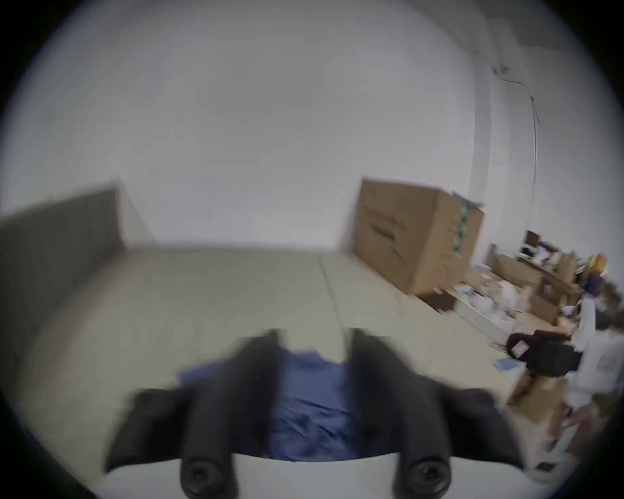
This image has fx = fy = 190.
How far apart are the spot at x=237, y=211 and the spot at x=201, y=187 in real space, point to point? Answer: 256 mm
How far apart are the spot at x=408, y=306 and the spot at x=302, y=213 in real space, point to point? Answer: 784 mm
How far apart are the spot at x=279, y=267 and the spot at x=314, y=220 in real space, point to point? Answer: 382 mm
Give me the range from the camera to the spot at x=314, y=220. Answer: 1189 mm
What's the camera's distance to the spot at x=201, y=309? Answer: 561 mm
What is the distance between the camera and the spot at x=201, y=187? Answer: 910 mm
Out of the spot at x=408, y=306 and the spot at x=302, y=213, which is closer in? Answer: The spot at x=408, y=306
Would you say the spot at x=237, y=211 lies more than 760 mm from where the camera is? Answer: Yep
